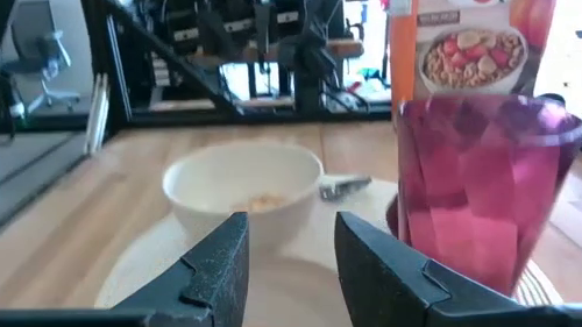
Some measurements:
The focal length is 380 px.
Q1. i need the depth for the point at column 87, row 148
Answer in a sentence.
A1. Measured from the camera, the point at column 87, row 148 is 61.9 centimetres away.

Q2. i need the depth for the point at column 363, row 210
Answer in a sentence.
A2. Measured from the camera, the point at column 363, row 210 is 44.8 centimetres away.

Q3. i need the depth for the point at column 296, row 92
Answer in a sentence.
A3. Measured from the camera, the point at column 296, row 92 is 70.3 centimetres away.

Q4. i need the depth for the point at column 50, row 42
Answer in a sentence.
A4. Measured from the camera, the point at column 50, row 42 is 336.5 centimetres away.

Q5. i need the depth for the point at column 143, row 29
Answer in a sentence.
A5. Measured from the camera, the point at column 143, row 29 is 64.3 centimetres away.

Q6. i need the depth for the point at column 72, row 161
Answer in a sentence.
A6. Measured from the camera, the point at column 72, row 161 is 58.8 centimetres away.

